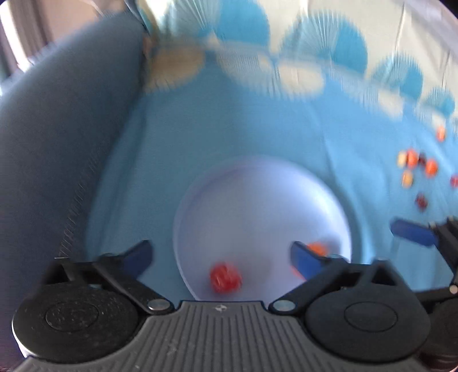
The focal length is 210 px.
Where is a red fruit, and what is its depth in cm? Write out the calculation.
Pixel: (225, 279)
Opposite edges: (209, 279), (241, 277)
Apparent span = sqrt((241 - 209)^2 + (279 - 277)^2) = 32 px
Actual span ≈ 3.0 cm
Depth = focal length * actual span / apparent span = 210 * 3.0 / 32 = 19.7 cm
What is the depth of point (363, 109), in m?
0.394
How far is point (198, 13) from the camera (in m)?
0.341
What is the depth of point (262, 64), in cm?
43.3
